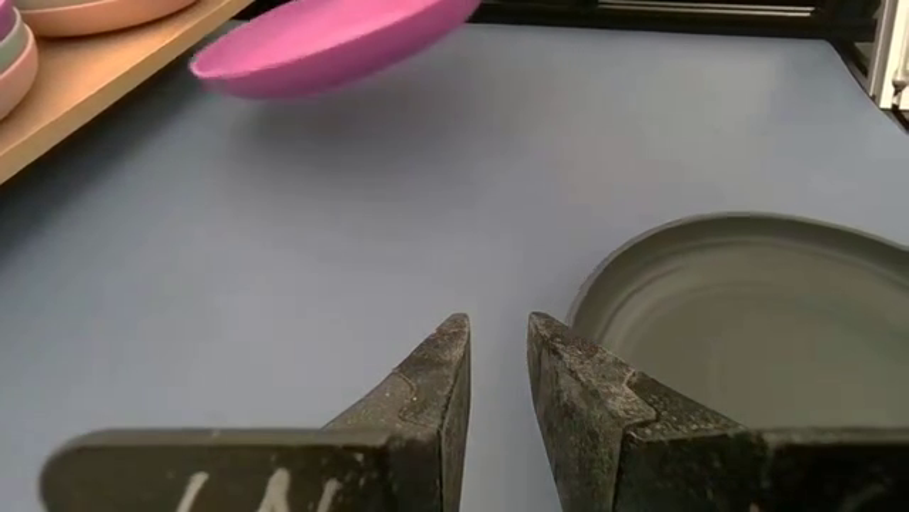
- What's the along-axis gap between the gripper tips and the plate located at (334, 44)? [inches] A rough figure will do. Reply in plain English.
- The fingertips would draw level with the plate located at (334, 44) after a forward move of 6 in.
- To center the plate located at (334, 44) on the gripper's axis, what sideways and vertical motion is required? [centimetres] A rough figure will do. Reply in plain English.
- To line the gripper up with the plate located at (334, 44) in its own frame, it should move 7 cm to the left and 8 cm up.
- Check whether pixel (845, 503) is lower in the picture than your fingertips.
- Yes.
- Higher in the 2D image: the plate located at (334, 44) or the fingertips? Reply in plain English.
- The plate located at (334, 44) is higher in the 2D image.
